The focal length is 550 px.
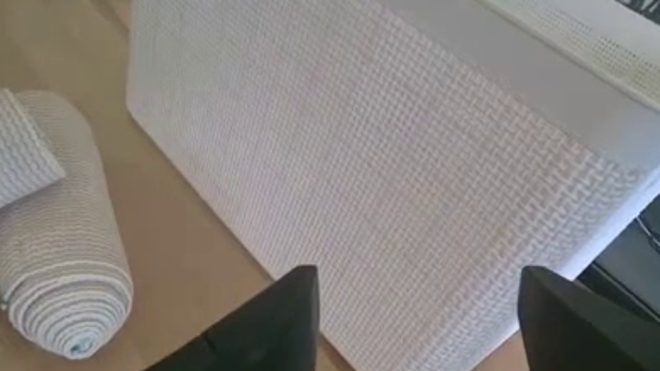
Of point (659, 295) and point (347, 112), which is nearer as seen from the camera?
point (347, 112)

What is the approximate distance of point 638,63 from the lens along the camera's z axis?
41.8 centimetres

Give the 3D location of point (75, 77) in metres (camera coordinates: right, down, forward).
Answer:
(-0.205, -0.087, 0.465)

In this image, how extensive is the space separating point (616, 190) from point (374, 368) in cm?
17.2

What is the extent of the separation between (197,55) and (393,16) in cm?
15.9

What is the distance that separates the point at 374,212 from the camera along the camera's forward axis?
27.6 cm

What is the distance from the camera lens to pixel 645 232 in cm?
271.5

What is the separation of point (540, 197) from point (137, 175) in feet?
0.941

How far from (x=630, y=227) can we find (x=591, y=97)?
2.918 m

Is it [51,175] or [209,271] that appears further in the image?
[209,271]

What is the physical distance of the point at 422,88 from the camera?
0.772 feet

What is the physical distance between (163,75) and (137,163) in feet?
0.217

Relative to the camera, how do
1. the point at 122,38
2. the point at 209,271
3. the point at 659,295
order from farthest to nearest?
the point at 659,295
the point at 122,38
the point at 209,271

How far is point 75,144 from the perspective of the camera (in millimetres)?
310

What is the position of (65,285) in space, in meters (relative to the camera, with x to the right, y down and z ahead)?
(-0.117, 0.044, 0.252)

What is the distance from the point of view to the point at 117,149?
0.411 metres

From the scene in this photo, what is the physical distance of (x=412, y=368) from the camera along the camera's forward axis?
0.286 metres

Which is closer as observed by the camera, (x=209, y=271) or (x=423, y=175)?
(x=423, y=175)

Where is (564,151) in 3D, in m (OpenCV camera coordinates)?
(0.086, -0.012, 0.196)

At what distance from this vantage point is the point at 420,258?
262 mm

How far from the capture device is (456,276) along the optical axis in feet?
0.818

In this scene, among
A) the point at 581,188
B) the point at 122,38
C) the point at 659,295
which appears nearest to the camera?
the point at 581,188

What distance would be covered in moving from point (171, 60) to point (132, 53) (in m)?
0.055
